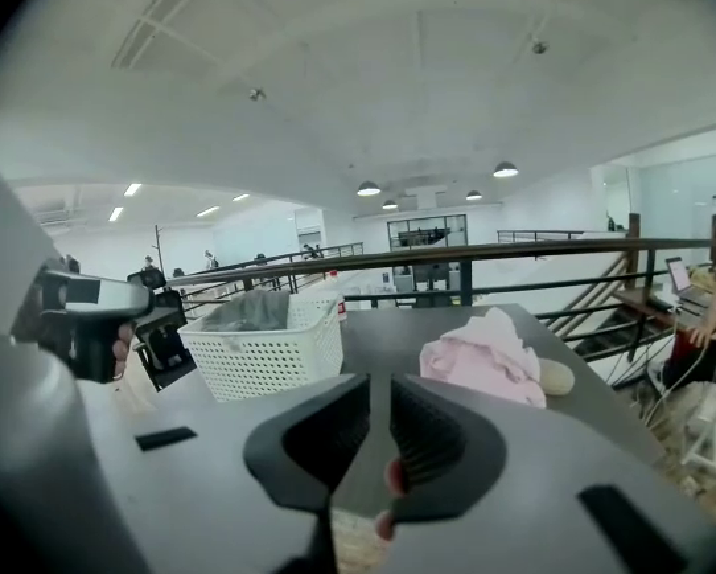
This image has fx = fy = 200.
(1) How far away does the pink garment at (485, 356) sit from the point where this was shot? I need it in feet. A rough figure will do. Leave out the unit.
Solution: 1
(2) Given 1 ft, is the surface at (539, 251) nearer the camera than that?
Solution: no
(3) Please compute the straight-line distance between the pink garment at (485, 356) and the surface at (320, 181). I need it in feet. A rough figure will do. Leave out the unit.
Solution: 17
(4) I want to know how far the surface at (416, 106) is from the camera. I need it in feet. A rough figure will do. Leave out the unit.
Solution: 9
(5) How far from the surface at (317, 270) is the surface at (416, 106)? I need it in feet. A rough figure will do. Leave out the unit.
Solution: 13
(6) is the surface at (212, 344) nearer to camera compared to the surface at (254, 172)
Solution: yes
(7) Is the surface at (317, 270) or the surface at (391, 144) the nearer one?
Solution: surface at (317, 270)
